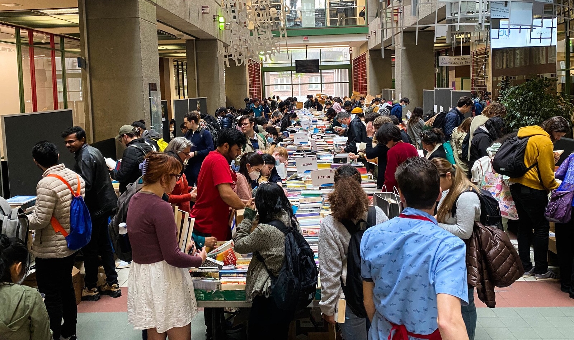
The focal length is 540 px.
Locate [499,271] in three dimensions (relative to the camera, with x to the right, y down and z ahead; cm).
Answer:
(127, 61, 322)

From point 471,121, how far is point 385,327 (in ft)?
21.8

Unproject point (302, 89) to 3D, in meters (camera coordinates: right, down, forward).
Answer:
(1.11, -5.86, 39.38)

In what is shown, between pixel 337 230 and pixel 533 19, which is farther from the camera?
pixel 533 19

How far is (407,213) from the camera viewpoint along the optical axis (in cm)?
206

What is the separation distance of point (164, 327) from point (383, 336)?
1555 mm

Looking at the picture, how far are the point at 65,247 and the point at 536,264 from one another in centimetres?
457

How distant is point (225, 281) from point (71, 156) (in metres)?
4.29

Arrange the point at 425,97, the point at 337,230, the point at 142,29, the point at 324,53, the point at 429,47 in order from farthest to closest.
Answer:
the point at 324,53 → the point at 429,47 → the point at 425,97 → the point at 142,29 → the point at 337,230

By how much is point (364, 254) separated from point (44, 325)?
5.70 feet

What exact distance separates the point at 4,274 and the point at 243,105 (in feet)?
74.9

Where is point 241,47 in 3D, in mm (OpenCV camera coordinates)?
(-911, -2467, 10820)

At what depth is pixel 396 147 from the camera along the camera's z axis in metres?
5.31

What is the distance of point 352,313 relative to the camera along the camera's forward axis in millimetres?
3201

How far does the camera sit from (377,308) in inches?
84.1

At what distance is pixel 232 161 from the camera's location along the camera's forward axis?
22.6ft

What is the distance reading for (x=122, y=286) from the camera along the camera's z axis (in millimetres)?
5891

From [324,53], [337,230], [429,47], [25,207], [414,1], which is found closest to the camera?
[337,230]

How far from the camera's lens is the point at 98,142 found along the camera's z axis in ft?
26.6

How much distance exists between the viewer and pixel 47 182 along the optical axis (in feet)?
13.7

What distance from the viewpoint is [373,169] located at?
774cm

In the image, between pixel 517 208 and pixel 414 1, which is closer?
pixel 517 208

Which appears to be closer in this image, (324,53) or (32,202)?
(32,202)
